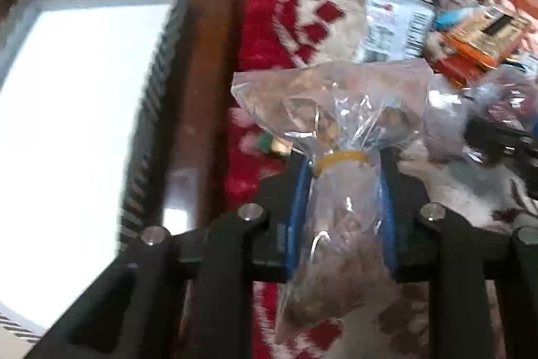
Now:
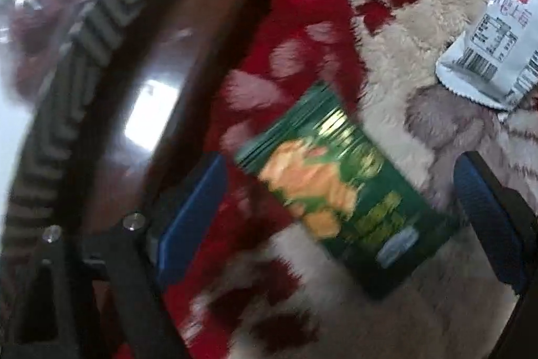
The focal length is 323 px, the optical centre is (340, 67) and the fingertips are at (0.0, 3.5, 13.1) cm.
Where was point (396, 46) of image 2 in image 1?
[324, 65]
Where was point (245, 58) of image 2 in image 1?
[236, 101]
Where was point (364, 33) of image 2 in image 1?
[302, 64]
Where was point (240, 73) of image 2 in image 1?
[237, 108]
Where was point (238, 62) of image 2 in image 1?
[232, 104]
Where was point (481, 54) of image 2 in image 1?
[375, 50]
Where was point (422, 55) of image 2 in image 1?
[341, 64]
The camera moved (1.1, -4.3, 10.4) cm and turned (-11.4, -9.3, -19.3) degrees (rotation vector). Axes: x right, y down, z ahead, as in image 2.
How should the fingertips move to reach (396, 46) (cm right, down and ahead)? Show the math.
Match in image 1: (324, 65)
Lens distortion: small
Without the rotation = (324, 65) rotated by (11.4, 9.3, 19.3) degrees = (389, 4)
Shift in y = 4 - 46 = -42 px
Pixels from centre = 4 - 67 = -63 px
Depth = (focal length × move down - pixels from centre × move ahead) / shift = (323 × (-4.3) - (-63) × 10.4) / (-42) = (-1388.9 - (-655.2)) / (-42) = -733.7 / (-42) = 17.5 cm
Right of the camera = (x - centre x) × depth / focal length = (396 - 340) × 17.5 / 323 = 3.0 cm
Down from the camera = (y - centre y) × depth / focal length = (46 - 67) × 17.5 / 323 = -1.1 cm
Offset = (right, down, depth) - fingertips = (3.0, -1.1, 17.5) - (0.0, 3.5, 13.1) = (3.0, -4.6, 4.4) cm
If I closed now, would that point be between the fingertips? no
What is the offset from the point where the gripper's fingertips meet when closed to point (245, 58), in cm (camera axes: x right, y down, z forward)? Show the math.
Match in image 1: (236, 101)
Lens distortion: small
Without the rotation = (236, 101) rotated by (11.4, 9.3, 19.3) degrees = (295, 11)
Shift in x = 295 - 245 = 50 px
Pixels from centre = 295 - 340 = -45 px
Depth = (focal length × move right - pixels from centre × move ahead) / shift = (323 × 1.1 - (-45) × 10.4) / 50 = (355.3 - (-468)) / 50 = 823.3 / 50 = 16.5 cm
Right of the camera ≈ -5.0 cm
Down from the camera ≈ -0.5 cm
Offset = (right, down, depth) - fingertips = (-5.0, -0.5, 16.5) - (0.0, 3.5, 13.1) = (-5.0, -4.0, 3.4) cm
If I closed now, would that point be between the fingertips? no
